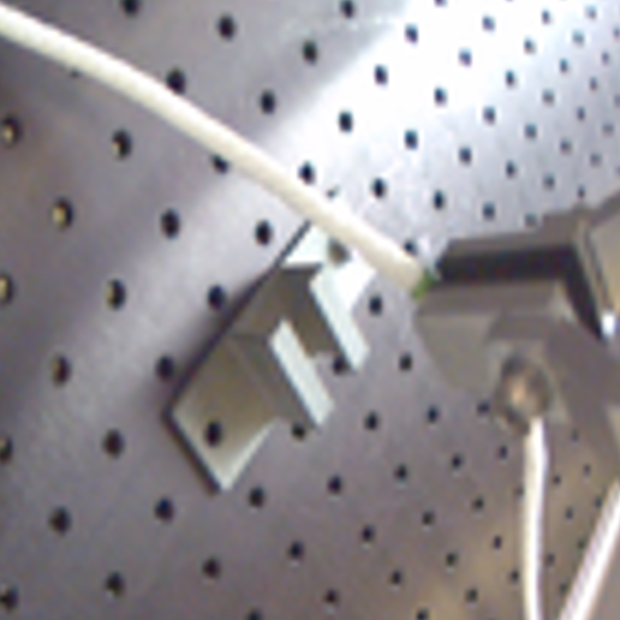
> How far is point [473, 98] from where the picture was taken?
I'd say 0.284 meters.
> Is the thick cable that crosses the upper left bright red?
No, it's off-white.
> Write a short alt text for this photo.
A metal bracket and pale cables against a perforated metal panel.
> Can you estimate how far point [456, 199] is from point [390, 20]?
0.068 meters or so.
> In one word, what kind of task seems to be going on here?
Assembly
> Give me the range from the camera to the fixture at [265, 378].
About 0.206 meters.
